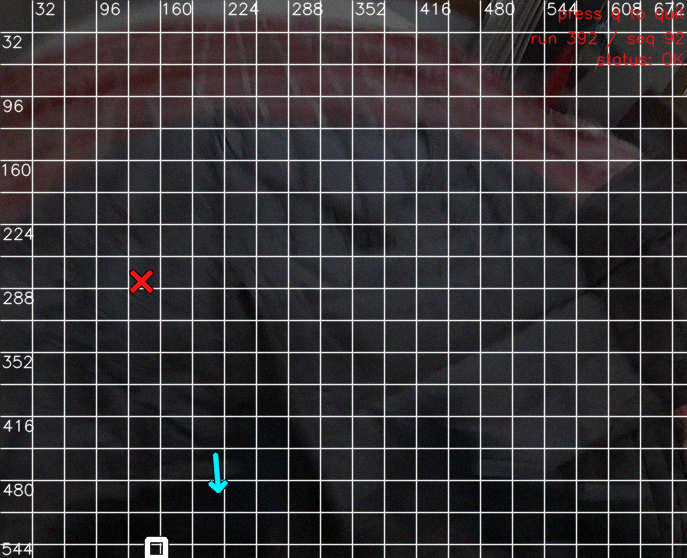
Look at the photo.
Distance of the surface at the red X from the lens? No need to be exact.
about 6 in
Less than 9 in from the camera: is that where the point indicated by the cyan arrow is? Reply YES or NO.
YES
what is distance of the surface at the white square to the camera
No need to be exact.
about 3 in
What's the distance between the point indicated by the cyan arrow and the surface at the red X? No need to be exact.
about 4 in
